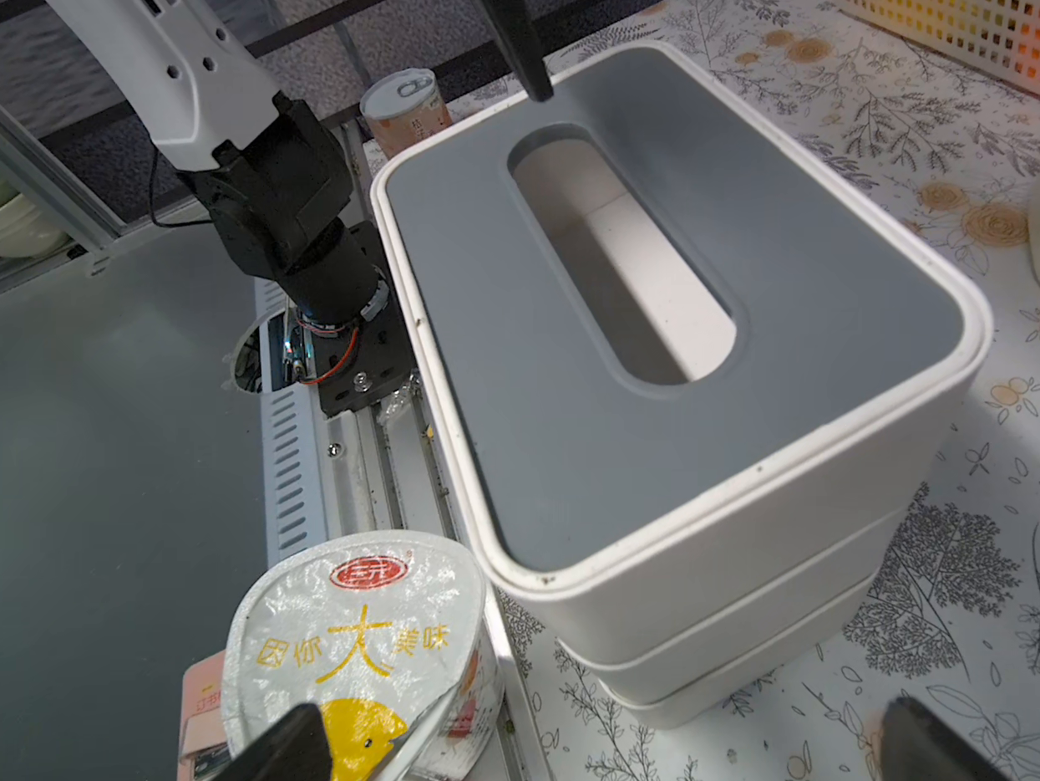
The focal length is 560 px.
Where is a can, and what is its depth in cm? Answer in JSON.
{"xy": [407, 110], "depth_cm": 51.1}
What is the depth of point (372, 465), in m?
0.370
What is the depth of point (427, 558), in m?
0.217
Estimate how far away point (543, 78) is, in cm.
14.6
